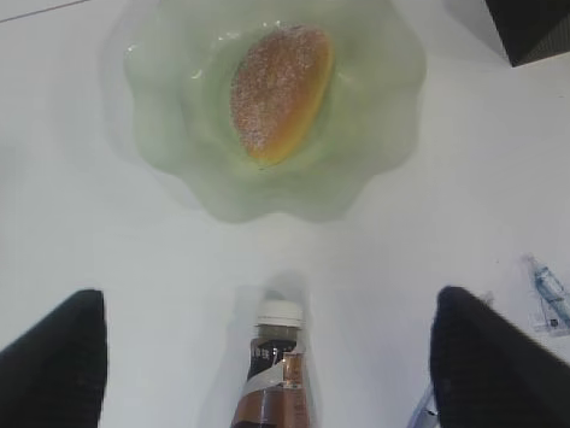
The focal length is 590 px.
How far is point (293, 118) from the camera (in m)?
0.421
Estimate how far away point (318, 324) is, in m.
0.443
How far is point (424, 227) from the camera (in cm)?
46.0
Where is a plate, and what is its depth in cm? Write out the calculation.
Location: (378, 135)
Edge pixels: (128, 83), (423, 79)
Apparent span = √((423 − 128)² + (83 − 79)²) = 295 px
True span ≈ 21.6 cm
Distance from the camera = focal length × true span / apparent span = 590 × 21.6 / 295 = 43.2 cm
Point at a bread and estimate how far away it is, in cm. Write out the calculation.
Location: (281, 91)
Edge pixels: (253, 158), (300, 26)
Apparent span = √((300 − 253)² + (158 − 26)²) = 140 px
True span ≈ 10.3 cm
Distance from the camera = focal length × true span / apparent span = 590 × 10.3 / 140 = 43.4 cm
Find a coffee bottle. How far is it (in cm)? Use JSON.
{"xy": [270, 412], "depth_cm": 38.2}
